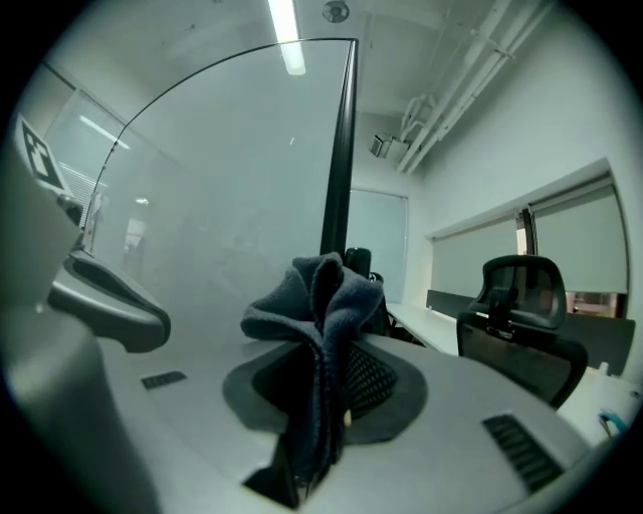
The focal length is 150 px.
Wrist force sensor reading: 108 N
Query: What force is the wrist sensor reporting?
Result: The wrist sensor is reporting 108 N.
Query: Depth estimate for the point at (422, 299), please. Use feet. No need to be exact.
Result: Approximately 6 feet.
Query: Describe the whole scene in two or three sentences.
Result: This is a fisheye view of an office-like room with white walls, covered windows and exposed pipes near the ceiling. A dark bunched cloth is in the middle of the view above a pale surface, with a clear panel with a dark frame behind it. A black mesh office chair stands on the right beside a white desk.
Query: Pick the farther one: the cloth at (315, 300) or the point at (379, 270).
Result: The point at (379, 270).
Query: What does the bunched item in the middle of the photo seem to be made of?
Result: It seems to be made of soft, dark fabric.
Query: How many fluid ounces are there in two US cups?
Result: There are 16 US fluid ounces in two US cups.
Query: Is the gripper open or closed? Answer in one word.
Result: Closed
